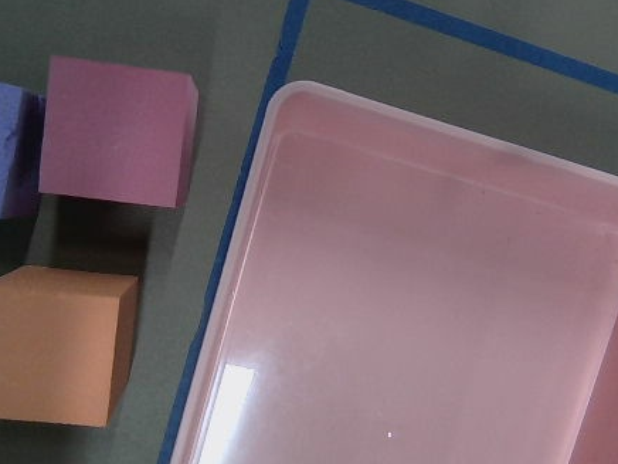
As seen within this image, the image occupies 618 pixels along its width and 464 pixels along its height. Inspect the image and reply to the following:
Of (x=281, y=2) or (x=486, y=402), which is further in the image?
(x=486, y=402)

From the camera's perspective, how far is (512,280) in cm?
37.9

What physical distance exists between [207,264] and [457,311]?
14.5 cm

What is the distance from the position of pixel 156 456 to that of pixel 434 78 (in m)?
0.263

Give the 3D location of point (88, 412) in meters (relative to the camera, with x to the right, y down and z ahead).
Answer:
(-0.102, 0.084, 0.302)

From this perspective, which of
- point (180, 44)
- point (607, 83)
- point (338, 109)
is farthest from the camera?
point (607, 83)

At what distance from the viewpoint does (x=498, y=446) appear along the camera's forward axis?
15.22 inches

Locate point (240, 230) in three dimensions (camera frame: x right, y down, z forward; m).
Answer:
(-0.028, -0.001, 0.268)

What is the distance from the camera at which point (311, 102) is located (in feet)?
0.908

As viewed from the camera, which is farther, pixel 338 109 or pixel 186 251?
pixel 186 251

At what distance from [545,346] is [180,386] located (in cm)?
21.4

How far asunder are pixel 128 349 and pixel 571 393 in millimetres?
260

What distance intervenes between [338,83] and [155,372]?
0.620 feet

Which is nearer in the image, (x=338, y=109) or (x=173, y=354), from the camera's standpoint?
(x=338, y=109)

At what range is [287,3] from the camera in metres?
0.352

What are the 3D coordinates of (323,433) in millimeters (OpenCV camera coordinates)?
(9, 117, 374)

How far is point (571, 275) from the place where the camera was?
38.2 centimetres

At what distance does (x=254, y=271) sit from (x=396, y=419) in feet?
0.395

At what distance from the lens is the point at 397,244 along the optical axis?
0.369 meters

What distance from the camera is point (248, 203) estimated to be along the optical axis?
0.263 meters

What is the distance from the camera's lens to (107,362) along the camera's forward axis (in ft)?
0.990

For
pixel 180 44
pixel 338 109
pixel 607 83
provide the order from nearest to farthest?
pixel 338 109
pixel 180 44
pixel 607 83

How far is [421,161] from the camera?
355 mm
